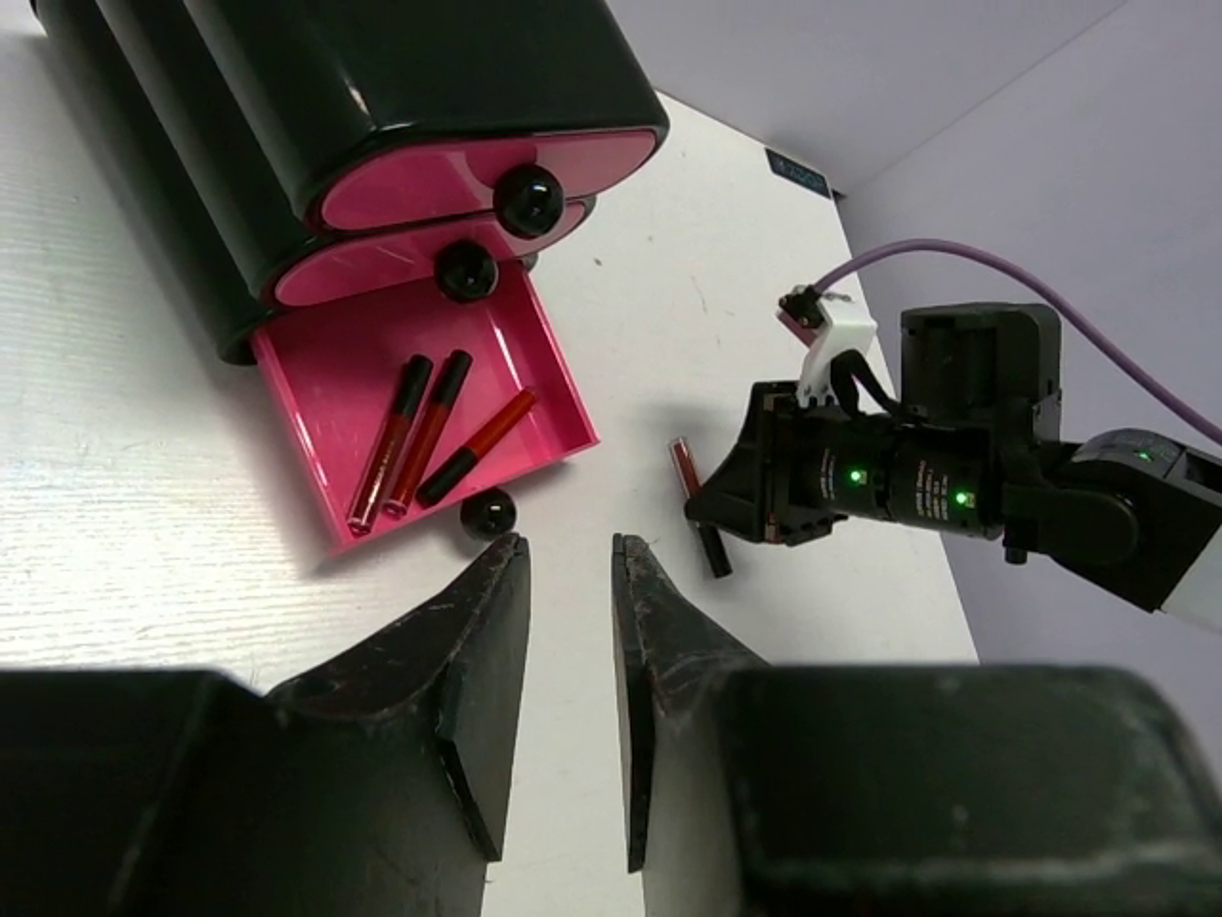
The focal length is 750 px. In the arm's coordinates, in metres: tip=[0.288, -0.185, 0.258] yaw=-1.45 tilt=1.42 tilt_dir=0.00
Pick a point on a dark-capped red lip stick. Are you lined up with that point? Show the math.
Dark-capped red lip stick: pixel (493, 430)
Going straight down, the gripper lands at: (230, 713)
Offset right in the image ≈ 0.101 m
Offset up in the image ≈ 0.165 m
Image right, in the arm's axes = (cos(yaw), sin(yaw)) = (cos(-1.45), sin(-1.45)) = (0.121, -0.993)
Image up, in the arm's axes = (-sin(yaw), cos(yaw)) = (0.993, 0.121)
Move = offset right × image right + offset up × image up = 0.101 × (0.121, -0.993) + 0.165 × (0.993, 0.121) = (0.176, -0.080) m
Target = tip + move = (0.288, -0.185) + (0.176, -0.080) = (0.464, -0.265) m
Length of the move = √(0.176² + (-0.080)²) = 0.193 m
Lined up (within 0.02 m)? 0.193 ≥ 0.02, so no
